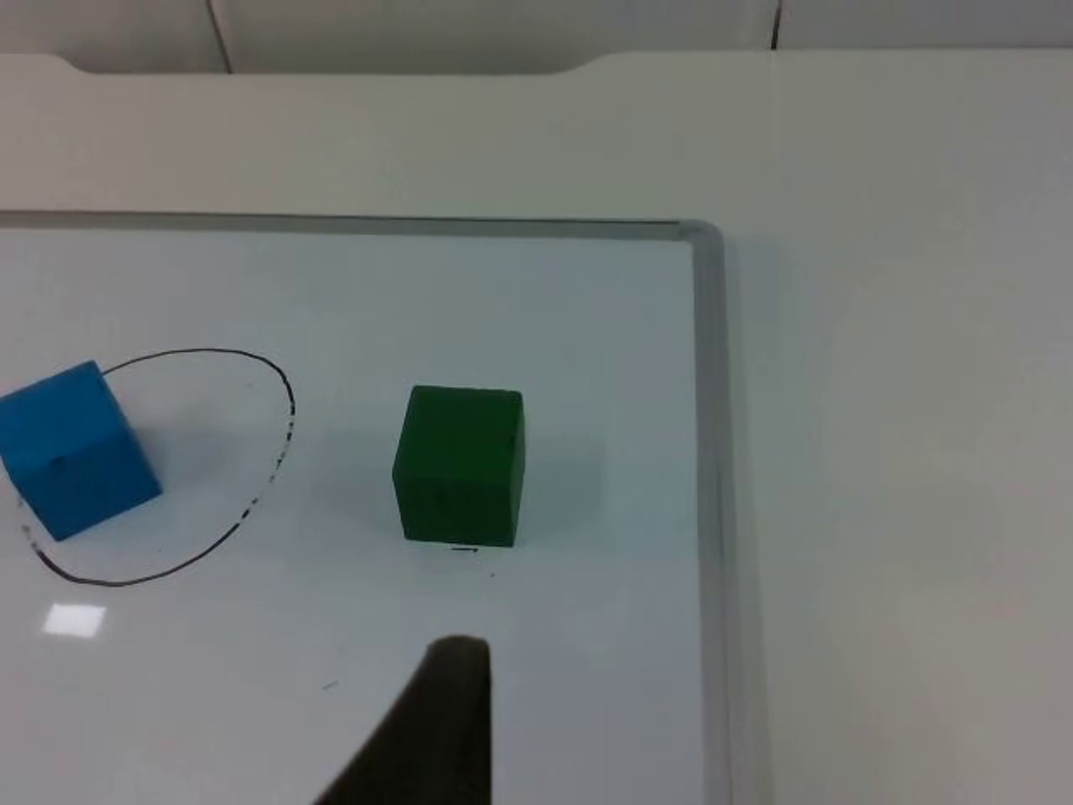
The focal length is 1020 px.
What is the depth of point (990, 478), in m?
0.460
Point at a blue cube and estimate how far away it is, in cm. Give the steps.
Position in the image: (69, 446)
Opposite edges: (36, 382), (105, 520)
Size in pixels = sqrt((105 - 36)**2 + (520 - 382)**2) = 154 px
Real size ~ 6.7 cm
Distance = focal length * real size / size in pixels = 1020 * 6.7 / 154 = 44.4 cm
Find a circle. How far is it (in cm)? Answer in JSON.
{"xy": [252, 505], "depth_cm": 46.9}
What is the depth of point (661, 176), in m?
0.618
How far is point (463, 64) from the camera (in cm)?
74.4
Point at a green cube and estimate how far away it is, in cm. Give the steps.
Position in the image: (461, 465)
Opposite edges: (454, 545), (463, 387)
Size in pixels = sqrt((463 - 454)**2 + (545 - 387)**2) = 158 px
Real size ~ 6.9 cm
Distance = focal length * real size / size in pixels = 1020 * 6.9 / 158 = 44.5 cm
